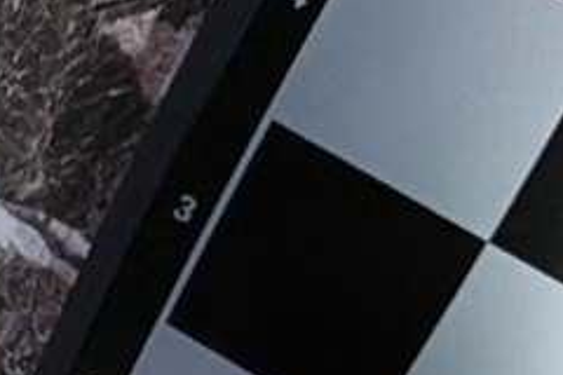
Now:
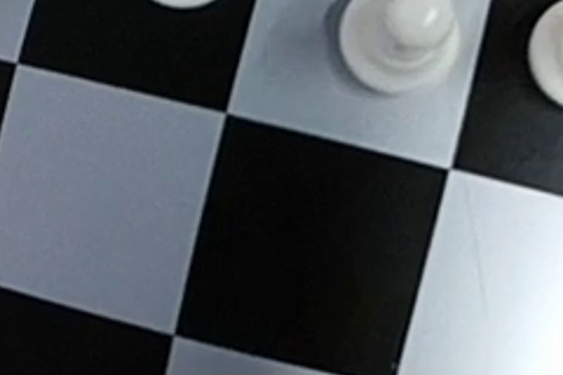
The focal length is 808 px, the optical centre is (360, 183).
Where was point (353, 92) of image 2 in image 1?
out of view
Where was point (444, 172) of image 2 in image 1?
out of view
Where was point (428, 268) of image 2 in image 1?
out of view
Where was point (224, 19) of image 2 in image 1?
out of view
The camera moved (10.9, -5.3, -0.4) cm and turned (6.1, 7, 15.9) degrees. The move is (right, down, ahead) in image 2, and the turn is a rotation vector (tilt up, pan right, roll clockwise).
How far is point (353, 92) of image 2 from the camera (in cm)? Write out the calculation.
Match in image 1: out of view, so can't triangulate
Depth ≈ 10.9 cm
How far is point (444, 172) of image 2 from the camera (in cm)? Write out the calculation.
Match in image 1: out of view, so can't triangulate
Depth ≈ 11.0 cm
